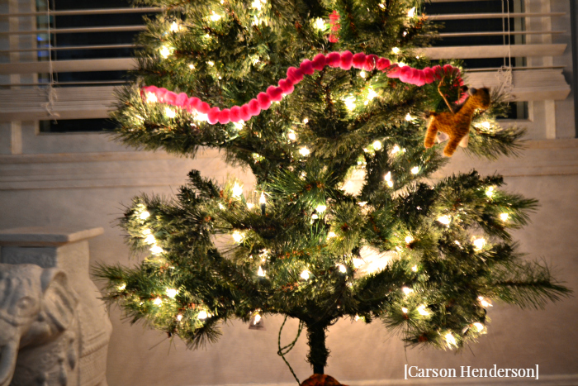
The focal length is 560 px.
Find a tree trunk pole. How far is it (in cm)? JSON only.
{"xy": [317, 346], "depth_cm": 106.8}
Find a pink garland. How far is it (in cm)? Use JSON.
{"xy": [295, 78], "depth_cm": 87.6}
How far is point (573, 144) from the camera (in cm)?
154.7
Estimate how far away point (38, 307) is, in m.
1.14
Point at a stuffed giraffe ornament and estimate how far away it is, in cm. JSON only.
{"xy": [456, 120], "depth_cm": 87.2}
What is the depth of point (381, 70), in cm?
88.0
